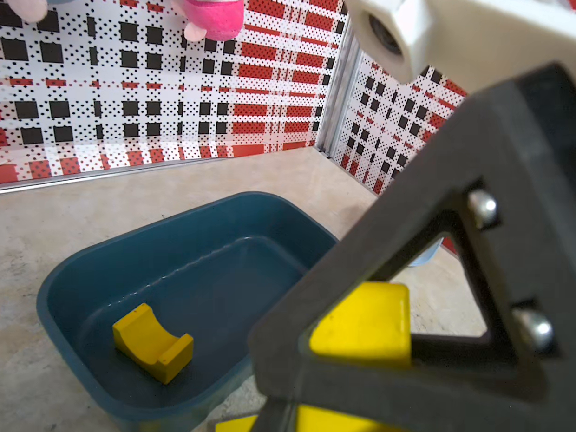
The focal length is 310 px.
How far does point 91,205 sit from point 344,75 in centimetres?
51.7

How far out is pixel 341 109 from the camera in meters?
0.72

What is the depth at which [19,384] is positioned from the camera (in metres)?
0.28

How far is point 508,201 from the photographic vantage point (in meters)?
0.05

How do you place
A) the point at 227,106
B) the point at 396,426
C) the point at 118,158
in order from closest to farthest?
the point at 396,426 < the point at 118,158 < the point at 227,106

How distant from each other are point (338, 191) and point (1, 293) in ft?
1.46

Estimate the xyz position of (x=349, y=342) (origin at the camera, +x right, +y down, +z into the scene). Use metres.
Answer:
(0.015, 0.029, 0.076)

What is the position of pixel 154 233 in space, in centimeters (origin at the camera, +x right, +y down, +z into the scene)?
(-12.2, 1.5, 33.5)

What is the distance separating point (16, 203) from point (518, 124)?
0.51m

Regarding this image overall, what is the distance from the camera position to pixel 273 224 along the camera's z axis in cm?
42.7

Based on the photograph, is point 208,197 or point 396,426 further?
point 208,197

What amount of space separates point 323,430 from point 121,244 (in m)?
0.28

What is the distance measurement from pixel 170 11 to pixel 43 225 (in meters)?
0.30

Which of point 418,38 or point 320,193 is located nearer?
point 418,38

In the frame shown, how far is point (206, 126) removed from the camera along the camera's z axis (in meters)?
0.60

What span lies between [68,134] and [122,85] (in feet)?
0.31

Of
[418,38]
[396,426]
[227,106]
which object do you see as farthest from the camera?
[227,106]

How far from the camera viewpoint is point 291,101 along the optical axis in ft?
2.20

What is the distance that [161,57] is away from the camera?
19.54 inches

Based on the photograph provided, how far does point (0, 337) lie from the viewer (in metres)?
0.31

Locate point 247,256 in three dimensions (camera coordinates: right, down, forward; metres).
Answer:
(-0.045, 0.046, 0.409)

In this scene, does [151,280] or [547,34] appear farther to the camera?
[151,280]

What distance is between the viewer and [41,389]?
28.2 centimetres
